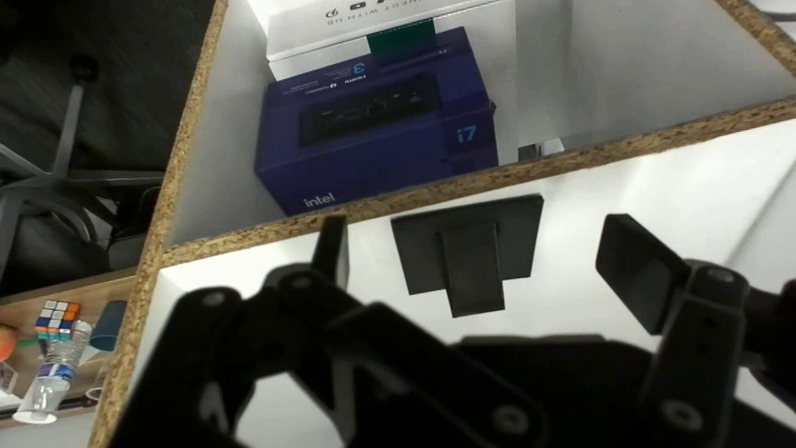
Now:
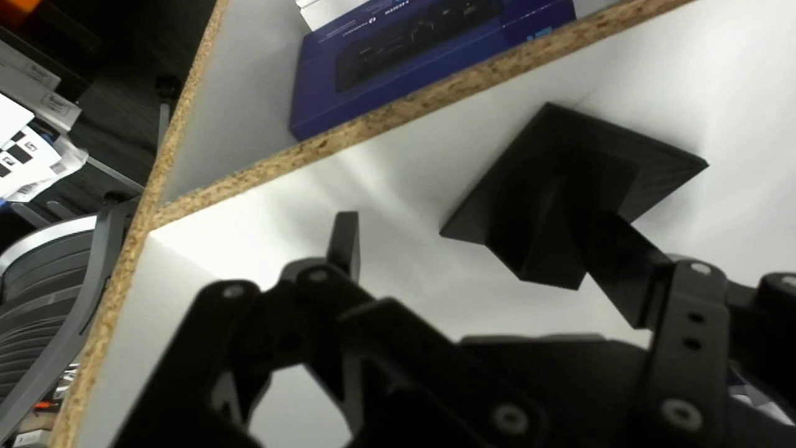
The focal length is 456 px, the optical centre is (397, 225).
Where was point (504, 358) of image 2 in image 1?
on the gripper
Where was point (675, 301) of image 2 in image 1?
on the gripper
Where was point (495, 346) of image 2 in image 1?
on the gripper
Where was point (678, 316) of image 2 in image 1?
on the gripper
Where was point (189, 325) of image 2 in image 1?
on the gripper
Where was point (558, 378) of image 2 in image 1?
on the gripper
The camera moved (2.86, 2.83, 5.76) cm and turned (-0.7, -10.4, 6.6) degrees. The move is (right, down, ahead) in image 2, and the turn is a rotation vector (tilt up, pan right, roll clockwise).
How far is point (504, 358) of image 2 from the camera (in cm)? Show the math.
In image 1: it moves with the camera, so can't triangulate
Estimated depth ≈ 8.9 cm
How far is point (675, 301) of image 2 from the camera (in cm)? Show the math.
In image 1: it moves with the camera, so can't triangulate
Estimated depth ≈ 9.7 cm
